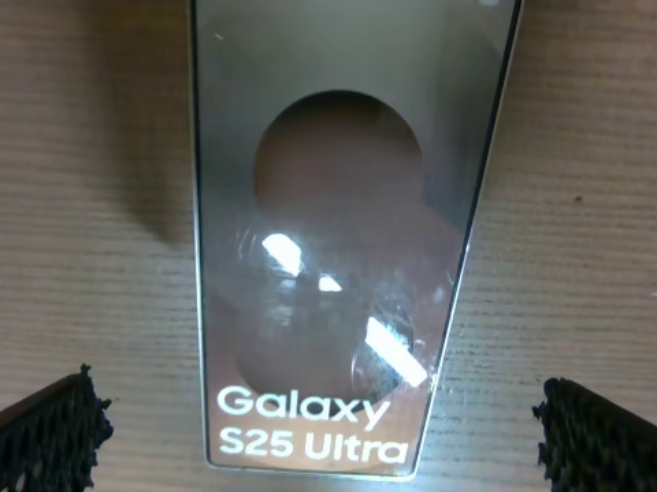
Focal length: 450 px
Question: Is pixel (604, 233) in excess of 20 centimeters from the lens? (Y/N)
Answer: N

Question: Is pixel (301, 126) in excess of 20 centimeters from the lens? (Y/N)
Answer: N

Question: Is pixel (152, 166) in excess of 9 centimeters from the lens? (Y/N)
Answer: Y

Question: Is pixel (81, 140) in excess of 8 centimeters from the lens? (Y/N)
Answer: Y

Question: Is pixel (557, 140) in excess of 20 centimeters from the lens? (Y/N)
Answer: N

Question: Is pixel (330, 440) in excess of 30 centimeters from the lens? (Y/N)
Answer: N

